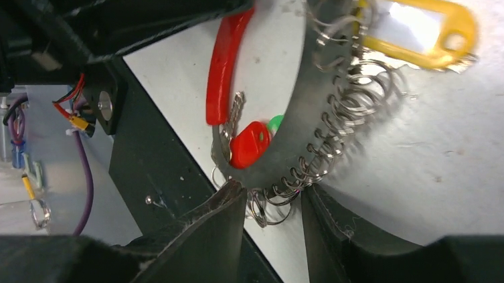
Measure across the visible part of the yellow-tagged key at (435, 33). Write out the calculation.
Actual size ~ 3.7 cm
Edge pixels: (375, 21), (475, 42)
Size in the image = sqrt((475 - 375)**2 + (42 - 21)**2) = 102 px
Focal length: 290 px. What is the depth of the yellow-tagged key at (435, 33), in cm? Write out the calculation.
Depth = focal length * actual size / size in the image = 290 * 3.7 / 102 = 10.5 cm
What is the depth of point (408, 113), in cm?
11.4
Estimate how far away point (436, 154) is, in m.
0.110
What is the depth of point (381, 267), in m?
0.047
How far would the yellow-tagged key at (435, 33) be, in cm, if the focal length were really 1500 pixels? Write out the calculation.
Depth = focal length * actual size / size in the image = 1500 * 3.7 / 102 = 54.4 cm
